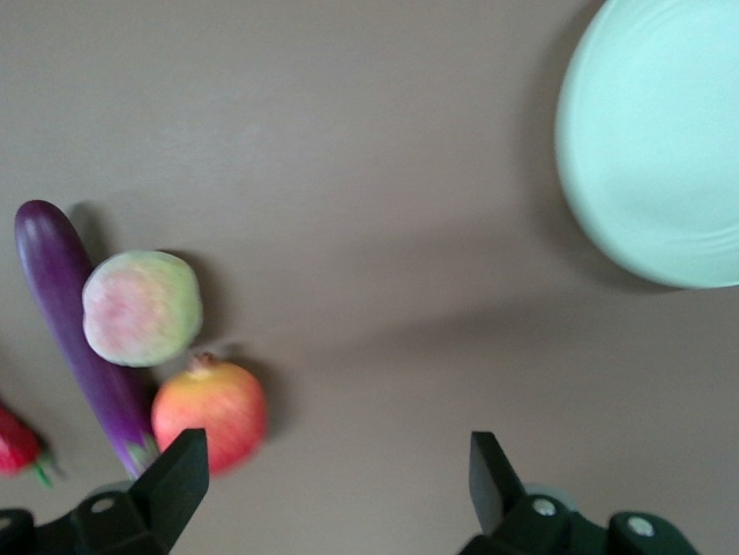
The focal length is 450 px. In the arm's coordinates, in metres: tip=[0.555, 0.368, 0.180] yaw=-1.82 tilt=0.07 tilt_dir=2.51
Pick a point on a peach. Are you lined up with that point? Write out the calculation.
Peach: at (142, 305)
Going straight down, the gripper lands at: (362, 314)
Gap right in the picture ~ -0.138 m
Gap up in the picture ~ 0.022 m
Picture right, in the arm's axes = (cos(yaw), sin(yaw)) = (cos(-1.82), sin(-1.82)) = (-0.247, -0.969)
Picture up, in the arm's axes = (-sin(yaw), cos(yaw)) = (0.969, -0.247)
Move = gap right * picture right + gap up * picture up = -0.138 * (-0.247, -0.969) + 0.022 * (0.969, -0.247) = (0.055, 0.128) m
New position = tip + move = (0.555, 0.368) + (0.055, 0.128) = (0.610, 0.496) m
Length of the move = sqrt(0.055**2 + 0.128**2) = 0.139 m
Lined up (within 0.02 m)? 0.139 >= 0.02, so no
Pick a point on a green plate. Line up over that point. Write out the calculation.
Green plate: at (648, 138)
Going straight down, the gripper lands at: (362, 314)
Gap right in the picture ~ 0.198 m
Gap up in the picture ~ 0.127 m
Picture right, in the arm's axes = (cos(yaw), sin(yaw)) = (cos(-1.82), sin(-1.82)) = (-0.247, -0.969)
Picture up, in the arm's axes = (-sin(yaw), cos(yaw)) = (0.969, -0.247)
Move = gap right * picture right + gap up * picture up = 0.198 * (-0.247, -0.969) + 0.127 * (0.969, -0.247) = (0.074, -0.223) m
New position = tip + move = (0.555, 0.368) + (0.074, -0.223) = (0.629, 0.145) m
Length of the move = sqrt(0.074**2 + (-0.223)**2) = 0.235 m
Lined up to begin with (within 0.02 m)? 0.235 >= 0.02, so no
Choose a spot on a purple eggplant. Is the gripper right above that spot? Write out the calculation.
Purple eggplant: at (54, 260)
Going straight down, the gripper lands at: (362, 314)
Gap right in the picture ~ -0.203 m
Gap up in the picture ~ 0.048 m
Picture right, in the arm's axes = (cos(yaw), sin(yaw)) = (cos(-1.82), sin(-1.82)) = (-0.247, -0.969)
Picture up, in the arm's axes = (-sin(yaw), cos(yaw)) = (0.969, -0.247)
Move = gap right * picture right + gap up * picture up = -0.203 * (-0.247, -0.969) + 0.048 * (0.969, -0.247) = (0.097, 0.185) m
New position = tip + move = (0.555, 0.368) + (0.097, 0.185) = (0.652, 0.553) m
Length of the move = sqrt(0.097**2 + 0.185**2) = 0.209 m
Lined up (within 0.02 m)? 0.209 >= 0.02, so no
